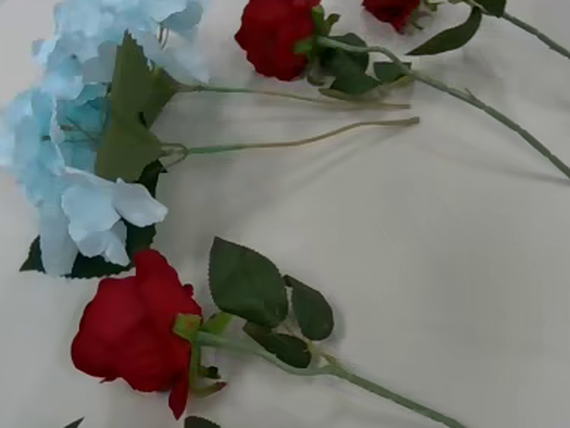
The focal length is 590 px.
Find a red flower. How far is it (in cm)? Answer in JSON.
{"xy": [133, 331], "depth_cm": 30.9}
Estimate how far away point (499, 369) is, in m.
0.375
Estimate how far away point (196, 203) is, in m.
0.438
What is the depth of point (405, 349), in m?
0.380
